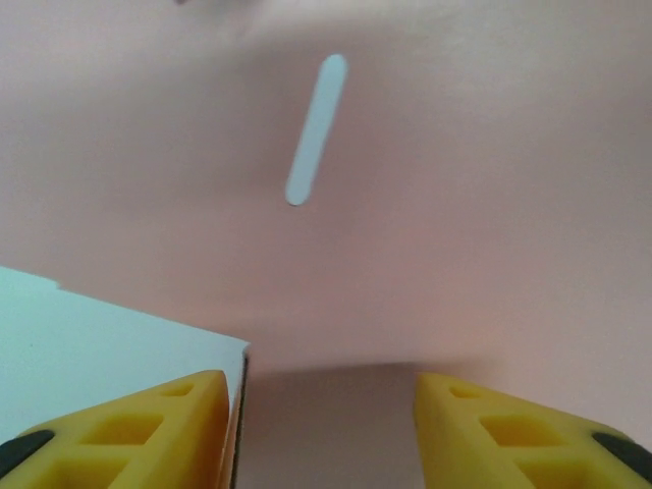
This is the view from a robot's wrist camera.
Query: distance the surface at x=142, y=427 and the surface at x=442, y=474
In centimetres, please. Use a full sentence.
Result: The vector from the surface at x=142, y=427 to the surface at x=442, y=474 has a length of 5.7 cm.
Query: How far is it from the surface at x=465, y=426 over to the surface at x=559, y=417 in centimetres? Use a full sentence.
Result: Measured point to point, the surface at x=465, y=426 and the surface at x=559, y=417 are 1.8 cm apart.
Query: In the actual world, the surface at x=551, y=430 is how far from the surface at x=444, y=463 in centimetres? Use a full sentence.
Result: distance from the surface at x=551, y=430 to the surface at x=444, y=463 is roughly 2.1 cm
Query: Estimate depth: the surface at x=142, y=427. In centimetres, please. Use a full sentence.
Result: Seen from the camera, the surface at x=142, y=427 lies at a depth of 7.1 cm.
Query: From where this photo was taken, how far away is the surface at x=149, y=462 in centimetres? Use a full sentence.
Result: The surface at x=149, y=462 lies at roughly 5.6 cm from the camera.
Query: What's the z-distance of the surface at x=465, y=426 from the camera in centimetres? Tell me briefly.
Result: The surface at x=465, y=426 is at a depth of 6.8 cm.
